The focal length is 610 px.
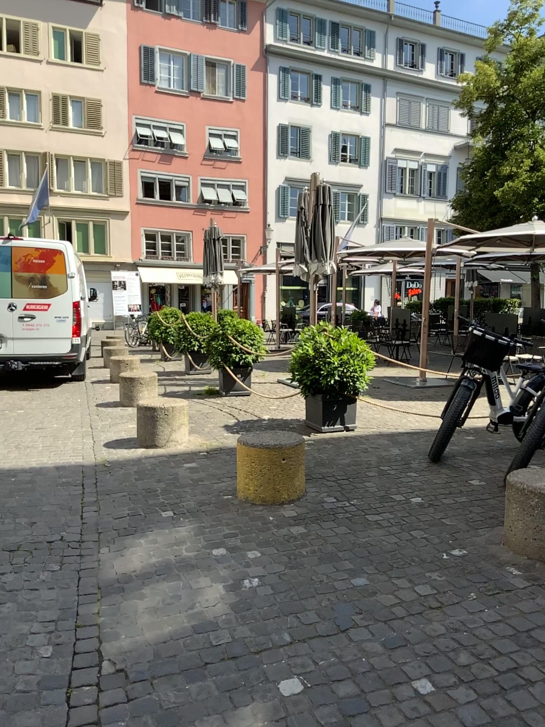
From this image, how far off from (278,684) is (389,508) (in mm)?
1968

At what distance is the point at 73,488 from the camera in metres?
4.46

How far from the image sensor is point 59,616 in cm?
271

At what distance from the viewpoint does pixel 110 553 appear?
132 inches

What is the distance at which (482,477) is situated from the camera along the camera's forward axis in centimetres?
473

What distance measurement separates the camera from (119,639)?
254cm

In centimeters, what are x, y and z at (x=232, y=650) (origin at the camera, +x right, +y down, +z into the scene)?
(-17, 118, 247)

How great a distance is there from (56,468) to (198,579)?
2.30 metres

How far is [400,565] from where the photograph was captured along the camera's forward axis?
322 cm

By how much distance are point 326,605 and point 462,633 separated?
0.61 meters

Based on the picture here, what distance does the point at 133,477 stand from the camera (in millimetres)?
4746

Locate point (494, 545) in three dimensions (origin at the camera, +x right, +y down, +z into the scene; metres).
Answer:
(1.27, 1.06, 3.48)

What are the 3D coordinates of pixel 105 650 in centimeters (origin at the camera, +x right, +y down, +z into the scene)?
(-69, 117, 246)

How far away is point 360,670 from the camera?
2320 millimetres

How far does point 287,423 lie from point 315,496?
0.66m

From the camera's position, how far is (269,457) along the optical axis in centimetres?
421
